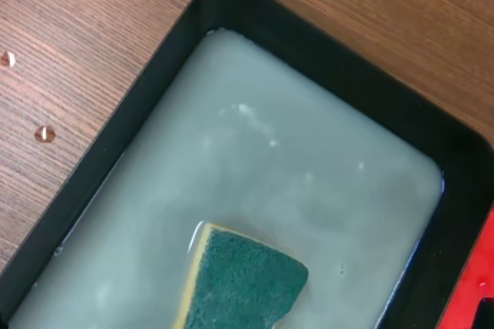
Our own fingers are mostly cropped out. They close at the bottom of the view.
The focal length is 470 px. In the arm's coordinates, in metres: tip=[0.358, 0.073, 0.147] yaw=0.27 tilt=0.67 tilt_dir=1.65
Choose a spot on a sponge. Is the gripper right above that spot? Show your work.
Sponge: pixel (247, 281)
Where the gripper would land: (195, 284)
Error right in the picture: about 0.023 m
Error up in the picture: about 0.002 m
Picture right, in the arm's axes = (cos(yaw), sin(yaw)) = (cos(0.27), sin(0.27)) = (0.964, 0.267)
Picture up, in the arm's axes = (-sin(yaw), cos(yaw)) = (-0.267, 0.964)
Move = error right * picture right + error up * picture up = 0.023 * (0.964, 0.267) + 0.002 * (-0.267, 0.964) = (0.022, 0.008) m
Target = tip + move = (0.358, 0.073) + (0.022, 0.008) = (0.380, 0.081) m
Length of the move = sqrt(0.022^2 + 0.008^2) = 0.023 m
Lined up (within 0.02 m)? 0.023 >= 0.02, so no
